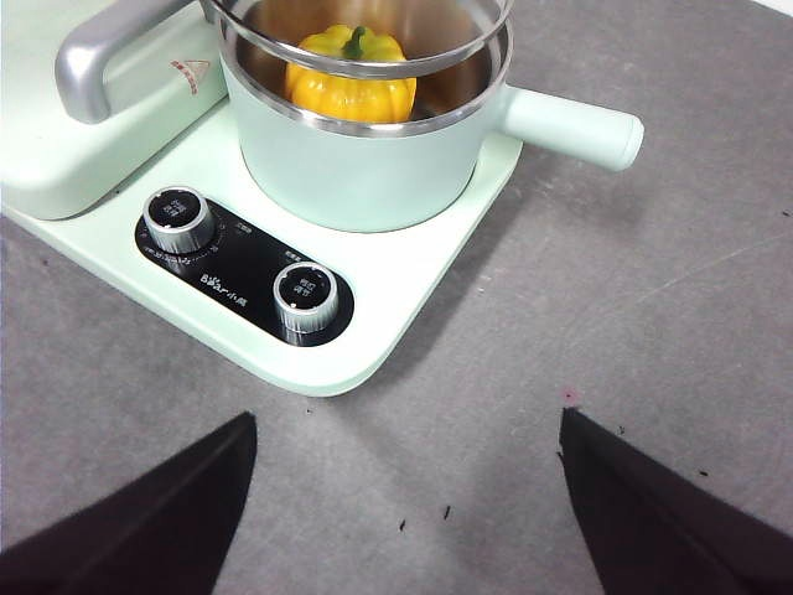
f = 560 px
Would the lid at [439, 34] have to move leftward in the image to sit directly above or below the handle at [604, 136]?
no
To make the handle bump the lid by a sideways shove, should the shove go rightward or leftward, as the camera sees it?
leftward
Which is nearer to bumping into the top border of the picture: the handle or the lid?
the lid
